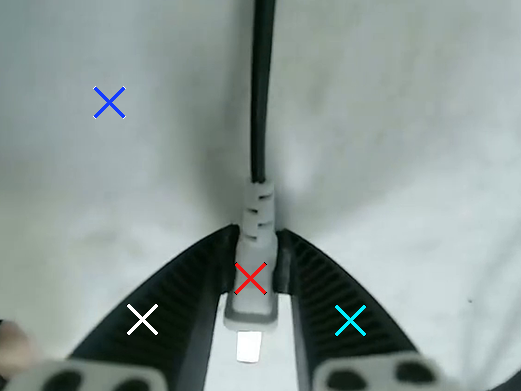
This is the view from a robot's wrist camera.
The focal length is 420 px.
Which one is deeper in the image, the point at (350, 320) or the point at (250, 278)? the point at (250, 278)
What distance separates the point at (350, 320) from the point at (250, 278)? approx. 3.3 centimetres
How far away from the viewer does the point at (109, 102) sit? approx. 10.7 centimetres
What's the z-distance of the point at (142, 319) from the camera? approx. 9.3 centimetres
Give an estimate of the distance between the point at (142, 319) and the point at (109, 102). approx. 5.4 centimetres
